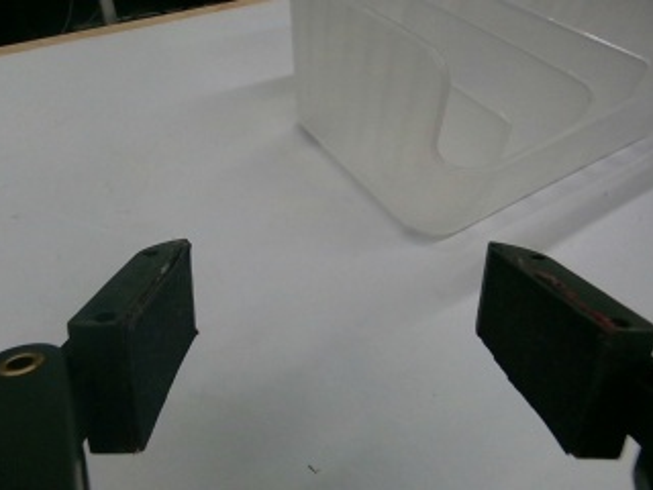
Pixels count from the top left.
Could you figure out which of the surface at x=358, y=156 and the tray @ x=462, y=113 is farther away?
The tray @ x=462, y=113
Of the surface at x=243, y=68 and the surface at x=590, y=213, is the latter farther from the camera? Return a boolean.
False
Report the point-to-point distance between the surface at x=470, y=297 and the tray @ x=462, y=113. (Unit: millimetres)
Roughly 148 mm
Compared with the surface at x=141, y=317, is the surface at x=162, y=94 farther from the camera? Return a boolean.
True
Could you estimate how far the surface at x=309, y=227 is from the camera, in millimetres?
Roughly 224 mm
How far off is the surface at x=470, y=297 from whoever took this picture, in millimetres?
Roughly 206 mm
